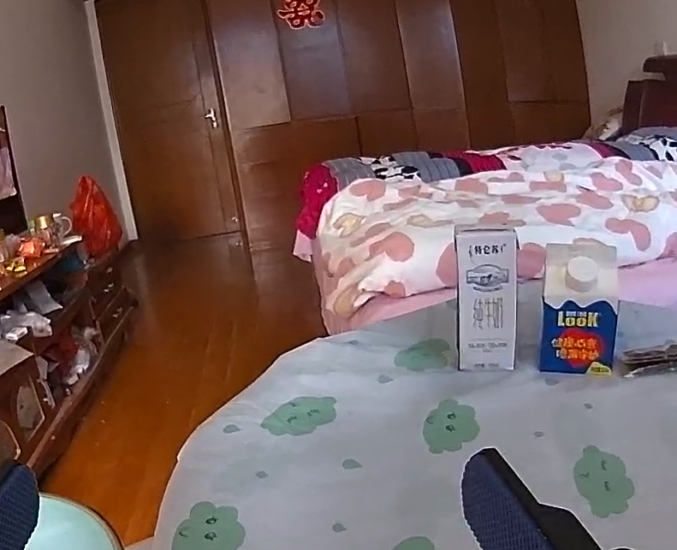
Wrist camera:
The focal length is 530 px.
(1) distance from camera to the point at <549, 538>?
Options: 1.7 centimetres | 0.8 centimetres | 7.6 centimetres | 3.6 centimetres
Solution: 7.6 centimetres
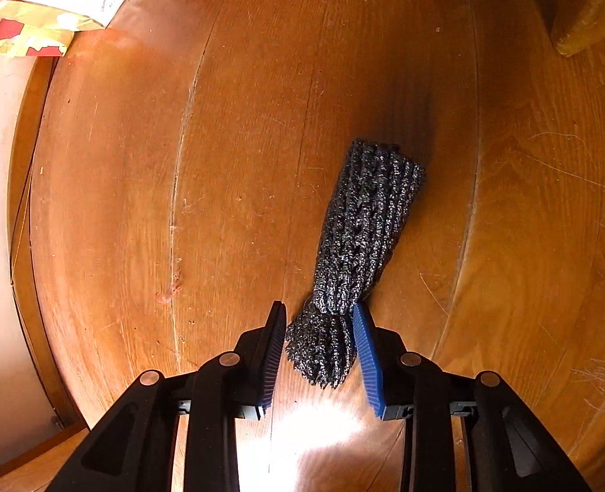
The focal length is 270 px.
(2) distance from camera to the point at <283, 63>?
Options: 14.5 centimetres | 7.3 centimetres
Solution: 14.5 centimetres
